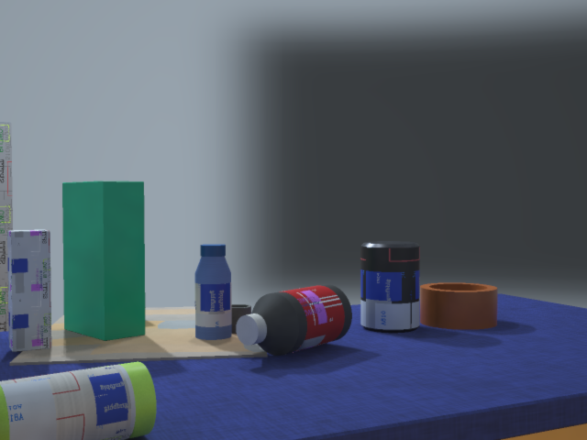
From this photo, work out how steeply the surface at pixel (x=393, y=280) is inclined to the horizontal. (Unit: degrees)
90 degrees
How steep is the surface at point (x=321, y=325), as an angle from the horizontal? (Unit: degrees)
83 degrees
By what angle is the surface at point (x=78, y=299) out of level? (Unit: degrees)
90 degrees
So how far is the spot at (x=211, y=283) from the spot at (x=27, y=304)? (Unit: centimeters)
20.0 cm
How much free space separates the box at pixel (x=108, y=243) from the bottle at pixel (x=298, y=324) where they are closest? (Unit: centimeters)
16.3 cm
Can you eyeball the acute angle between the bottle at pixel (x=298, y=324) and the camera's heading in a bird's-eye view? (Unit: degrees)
38 degrees
